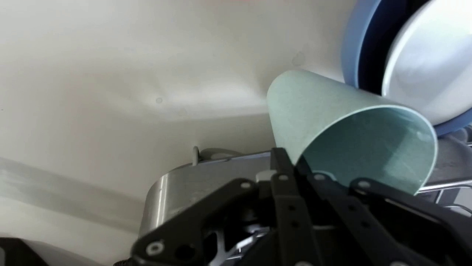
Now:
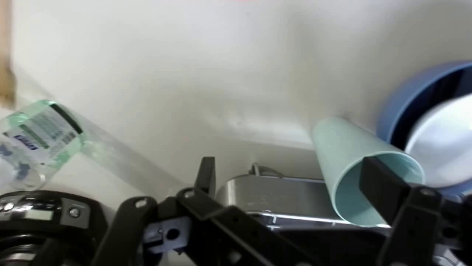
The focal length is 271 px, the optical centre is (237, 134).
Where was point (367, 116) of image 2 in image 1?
[327, 52]
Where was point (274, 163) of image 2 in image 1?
[225, 141]
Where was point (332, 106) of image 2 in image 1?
[277, 49]
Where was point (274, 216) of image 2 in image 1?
hidden
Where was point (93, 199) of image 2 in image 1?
[11, 237]
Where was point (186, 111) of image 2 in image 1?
[80, 100]
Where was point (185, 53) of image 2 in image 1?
[41, 17]
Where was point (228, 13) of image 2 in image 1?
out of view
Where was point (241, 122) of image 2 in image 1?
[162, 98]
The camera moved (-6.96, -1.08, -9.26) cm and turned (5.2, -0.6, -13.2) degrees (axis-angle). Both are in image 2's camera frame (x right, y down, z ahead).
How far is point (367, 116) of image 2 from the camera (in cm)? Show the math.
Match in image 1: (327, 52)
Lens distortion: small
Corrected for the turn = (327, 52) rotated by (-5.2, 0.6, 13.2) degrees = (342, 100)
Parallax in x = 342 - 367 = -25 px
Pixels from centre = 342 - 237 = 105 px
Depth = (focal length × move right - pixels from centre × move ahead) / parallax = (271 × (-6.96) - 105 × (-9.26)) / (-25) = (-1886.16 - (-972.3)) / (-25) = -913.86 / (-25) = 36.6 cm
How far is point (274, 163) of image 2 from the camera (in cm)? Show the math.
Match in image 1: (225, 141)
Lens distortion: small
Corrected for the turn = (225, 141) rotated by (-5.2, 0.6, 13.2) degrees = (224, 163)
Parallax in x = 224 - 274 = -50 px
Pixels from centre = 224 - 237 = -13 px
Depth = (focal length × move right - pixels from centre × move ahead) / parallax = (271 × (-6.96) - (-13) × (-9.26)) / (-50) = (-1886.16 - 120.38) / (-50) = -2006.54 / (-50) = 40.1 cm
